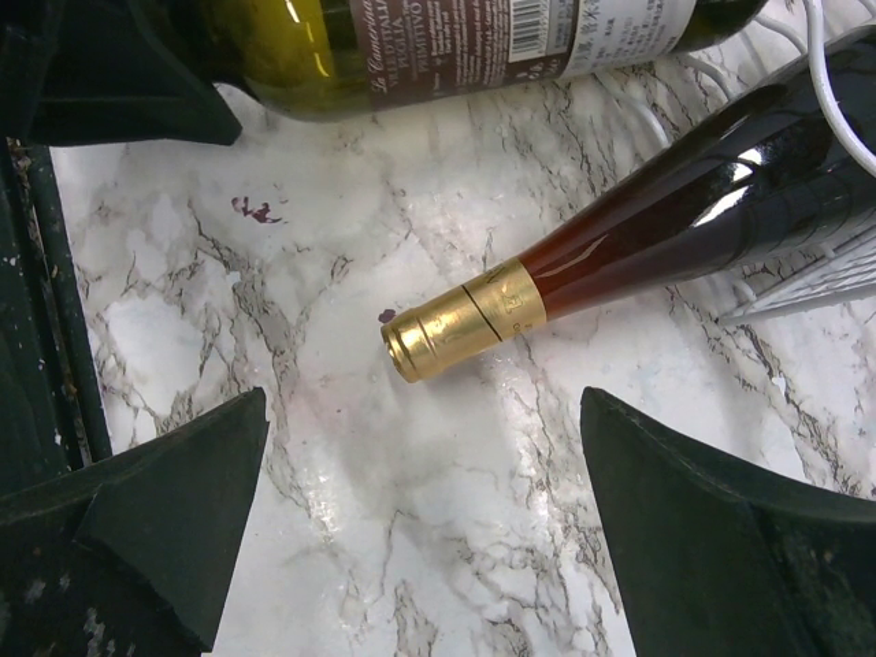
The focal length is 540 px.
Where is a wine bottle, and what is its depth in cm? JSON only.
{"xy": [758, 184], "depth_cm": 19.8}
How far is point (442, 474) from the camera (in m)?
0.25
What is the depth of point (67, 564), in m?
0.07
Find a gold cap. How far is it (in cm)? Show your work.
Location: (497, 307)
Edge pixels: (391, 358), (535, 287)
Span in pixels = sqrt((535 - 391)^2 + (358 - 287)^2) = 161 px
Physical span: about 6.2 cm
Distance = focal length * physical span / span in pixels = 540 * 6.2 / 161 = 20.8 cm
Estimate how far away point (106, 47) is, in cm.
16.6
